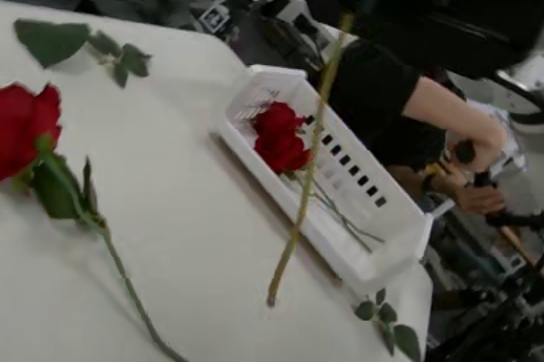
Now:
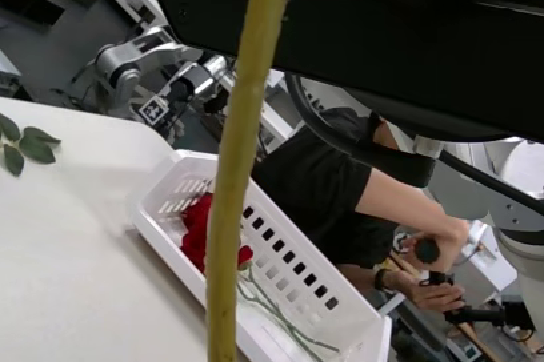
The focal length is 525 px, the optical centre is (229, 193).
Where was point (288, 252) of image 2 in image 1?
[344, 156]
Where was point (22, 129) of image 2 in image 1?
[121, 46]
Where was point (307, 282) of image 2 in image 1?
[360, 183]
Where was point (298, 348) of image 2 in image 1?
[349, 236]
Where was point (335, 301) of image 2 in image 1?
[383, 200]
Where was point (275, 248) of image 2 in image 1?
[333, 152]
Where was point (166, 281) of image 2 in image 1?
[242, 177]
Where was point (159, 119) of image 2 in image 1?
[219, 26]
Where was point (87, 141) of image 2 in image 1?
[170, 55]
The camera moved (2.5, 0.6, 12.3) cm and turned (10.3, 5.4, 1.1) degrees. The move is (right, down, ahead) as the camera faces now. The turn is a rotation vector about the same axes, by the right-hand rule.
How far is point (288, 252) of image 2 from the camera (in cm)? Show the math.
In image 1: (344, 156)
Lens distortion: small
With the camera's turn undone = (344, 156) rotated by (-10.3, -5.4, -1.1) degrees = (293, 249)
Disparity in x = 293 − 288 = 5 px, too small to triangulate
Estimated depth ≈ 85.3 cm
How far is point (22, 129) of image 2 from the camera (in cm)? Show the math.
In image 1: (121, 46)
Lens distortion: small
With the camera's turn undone = (121, 46) rotated by (-10.3, -5.4, -1.1) degrees = (71, 144)
Disparity in x = 71 − 22 = 49 px
Pixels from centre = 71 − 229 = -158 px
Depth = (focal length × move right − pixels from centre × move ahead) ÷ disparity = (525 × 2.5 − (-158) × 12.3) ÷ 49 = (1312.5 − (-1943.4)) ÷ 49 = 3255.9 ÷ 49 = 66.4 cm
